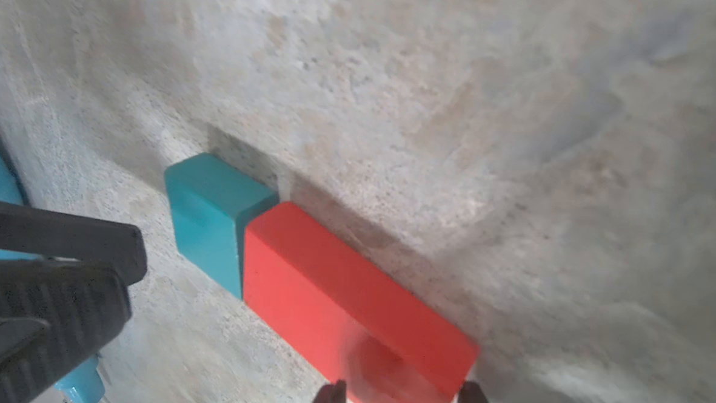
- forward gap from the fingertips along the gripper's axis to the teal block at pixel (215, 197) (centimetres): 3
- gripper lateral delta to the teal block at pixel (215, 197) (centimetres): 5 left
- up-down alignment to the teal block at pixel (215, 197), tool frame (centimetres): 3 up
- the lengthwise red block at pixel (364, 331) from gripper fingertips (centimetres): 2
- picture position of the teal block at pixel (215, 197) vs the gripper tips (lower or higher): higher
